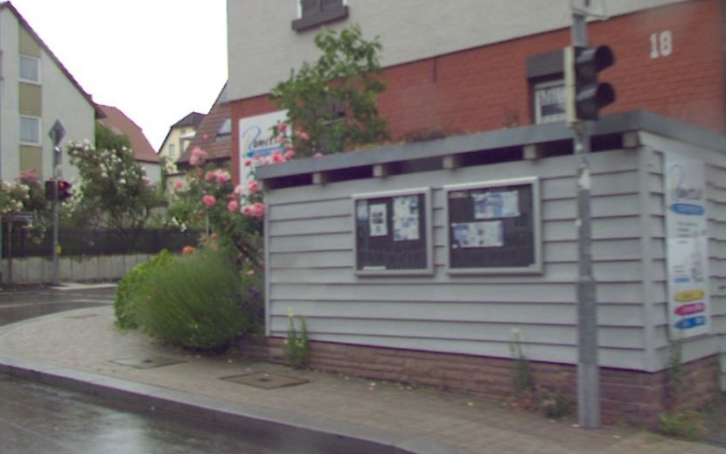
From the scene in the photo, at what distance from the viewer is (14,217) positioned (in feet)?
81.0

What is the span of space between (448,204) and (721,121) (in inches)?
139

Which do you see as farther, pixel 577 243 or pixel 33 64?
pixel 33 64

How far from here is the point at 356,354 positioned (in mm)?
8671

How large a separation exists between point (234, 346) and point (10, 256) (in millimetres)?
17221

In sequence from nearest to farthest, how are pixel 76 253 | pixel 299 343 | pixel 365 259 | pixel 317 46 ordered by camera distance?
pixel 365 259 → pixel 299 343 → pixel 317 46 → pixel 76 253

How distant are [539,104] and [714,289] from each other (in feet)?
13.3

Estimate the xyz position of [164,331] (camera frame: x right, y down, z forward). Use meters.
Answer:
(-2.38, 1.23, 10.54)

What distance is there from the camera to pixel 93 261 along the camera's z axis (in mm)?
27047

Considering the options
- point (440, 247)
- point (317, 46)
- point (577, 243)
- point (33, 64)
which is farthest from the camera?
point (33, 64)

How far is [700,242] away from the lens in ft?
24.2

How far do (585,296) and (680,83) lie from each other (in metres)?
3.88

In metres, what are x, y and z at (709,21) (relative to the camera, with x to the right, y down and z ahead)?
(3.80, -2.19, 9.48)

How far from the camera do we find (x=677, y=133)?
6883mm

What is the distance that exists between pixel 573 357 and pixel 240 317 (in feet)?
14.6

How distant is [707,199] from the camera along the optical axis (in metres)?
7.66

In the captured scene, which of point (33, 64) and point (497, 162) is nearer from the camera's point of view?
point (497, 162)

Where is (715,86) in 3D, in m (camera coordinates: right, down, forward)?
(3.84, -1.49, 9.43)

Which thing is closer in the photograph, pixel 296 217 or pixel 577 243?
pixel 577 243

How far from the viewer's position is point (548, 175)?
7234 mm

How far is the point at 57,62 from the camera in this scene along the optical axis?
39.7 metres

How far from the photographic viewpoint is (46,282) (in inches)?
1008

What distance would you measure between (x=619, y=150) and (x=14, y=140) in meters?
35.6
